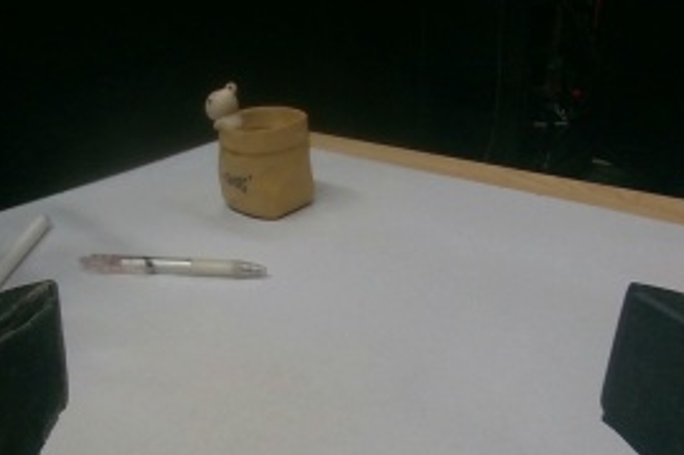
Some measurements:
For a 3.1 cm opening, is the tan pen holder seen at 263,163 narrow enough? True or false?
false
